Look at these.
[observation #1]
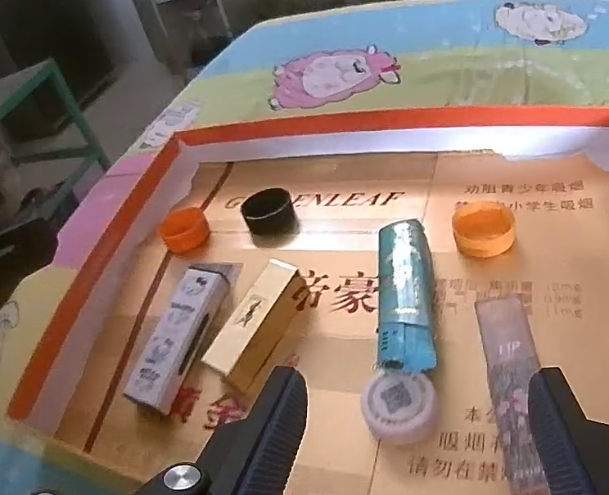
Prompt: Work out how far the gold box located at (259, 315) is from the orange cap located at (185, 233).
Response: 9.1 cm

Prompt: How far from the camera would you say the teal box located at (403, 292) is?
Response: 20.5 cm

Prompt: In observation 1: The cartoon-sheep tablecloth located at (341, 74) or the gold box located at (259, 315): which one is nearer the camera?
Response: the gold box

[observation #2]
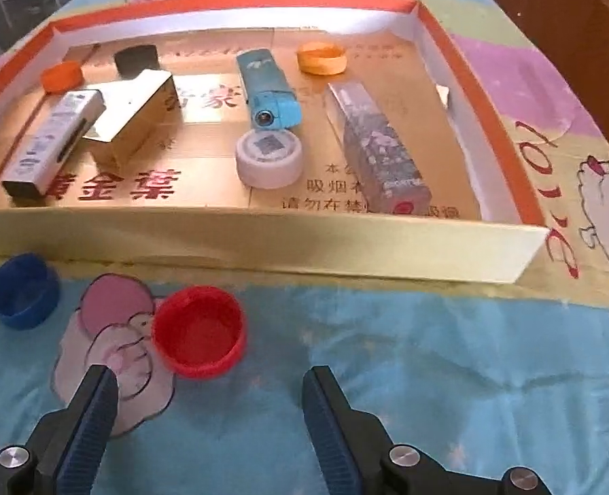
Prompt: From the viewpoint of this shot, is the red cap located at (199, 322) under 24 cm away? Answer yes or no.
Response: yes

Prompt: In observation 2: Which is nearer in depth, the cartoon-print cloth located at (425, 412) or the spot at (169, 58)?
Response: the cartoon-print cloth located at (425, 412)

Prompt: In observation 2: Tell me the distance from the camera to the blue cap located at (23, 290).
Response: 13.8 cm

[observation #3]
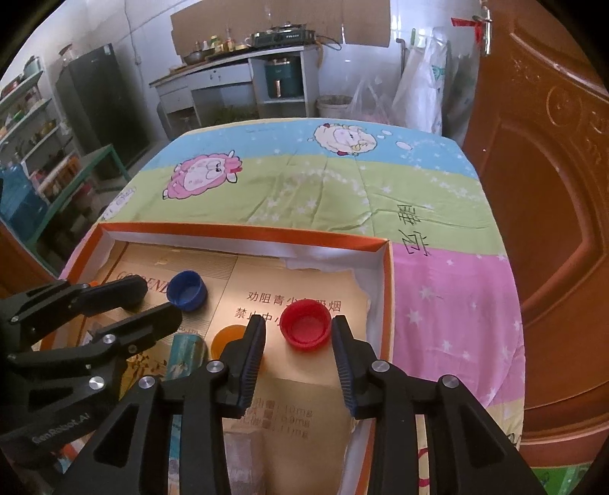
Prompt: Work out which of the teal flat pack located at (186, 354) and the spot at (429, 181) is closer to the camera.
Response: the teal flat pack located at (186, 354)

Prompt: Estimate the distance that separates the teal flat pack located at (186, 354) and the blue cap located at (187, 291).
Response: 5.5 cm

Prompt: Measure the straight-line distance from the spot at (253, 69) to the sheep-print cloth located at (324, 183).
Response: 139.6 cm

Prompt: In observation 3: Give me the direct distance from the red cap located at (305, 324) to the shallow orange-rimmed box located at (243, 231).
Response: 7.6 cm

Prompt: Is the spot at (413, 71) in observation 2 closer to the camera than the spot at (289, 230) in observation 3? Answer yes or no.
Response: no

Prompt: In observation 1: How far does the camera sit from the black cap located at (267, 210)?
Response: 29.2 cm

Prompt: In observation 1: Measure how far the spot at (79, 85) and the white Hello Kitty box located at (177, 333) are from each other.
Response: 277.2 cm

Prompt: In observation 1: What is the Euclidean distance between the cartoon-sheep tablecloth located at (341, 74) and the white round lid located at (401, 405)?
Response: 31.4 cm

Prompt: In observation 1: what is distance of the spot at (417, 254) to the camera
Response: 22.2 cm

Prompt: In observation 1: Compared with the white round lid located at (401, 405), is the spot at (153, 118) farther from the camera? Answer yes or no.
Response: yes

